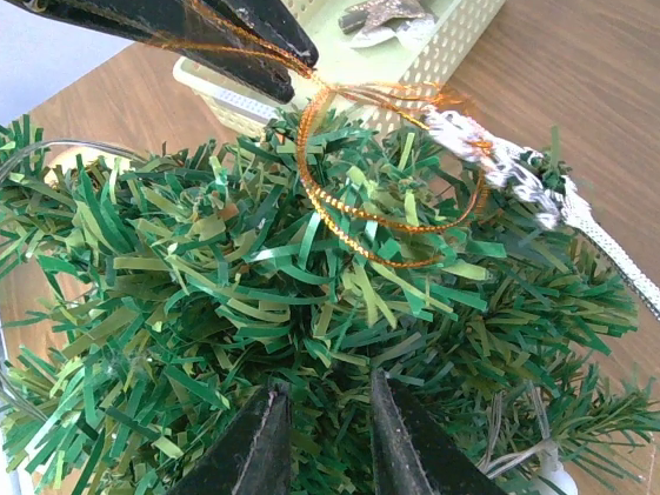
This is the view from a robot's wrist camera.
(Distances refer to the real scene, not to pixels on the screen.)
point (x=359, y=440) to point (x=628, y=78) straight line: 40.6 cm
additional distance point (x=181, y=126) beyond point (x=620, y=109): 12.7 cm
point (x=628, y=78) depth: 39.3 cm
